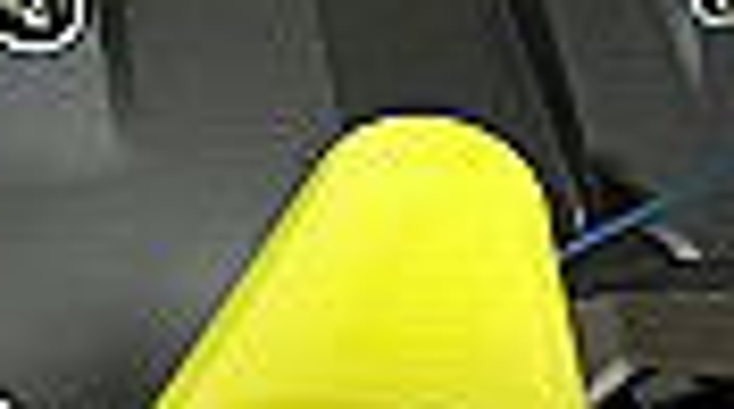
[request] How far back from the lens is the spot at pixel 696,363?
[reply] approx. 27.6 centimetres
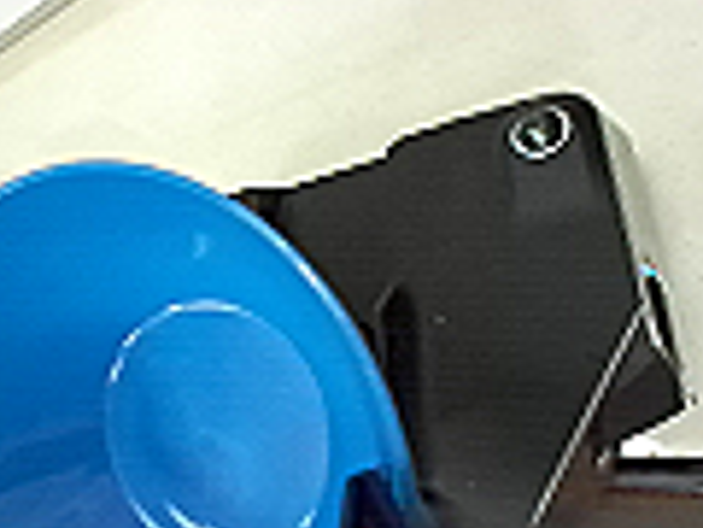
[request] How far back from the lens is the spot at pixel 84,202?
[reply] approx. 16.2 centimetres
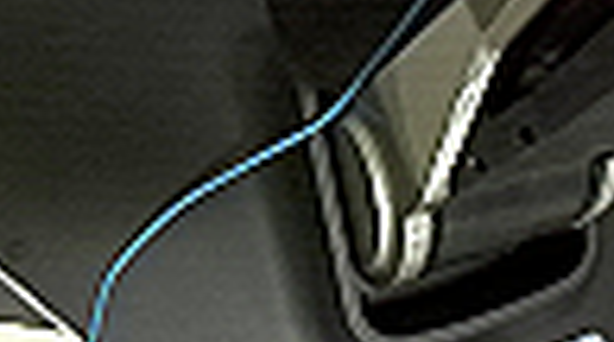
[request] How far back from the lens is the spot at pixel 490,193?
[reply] approx. 33.8 centimetres
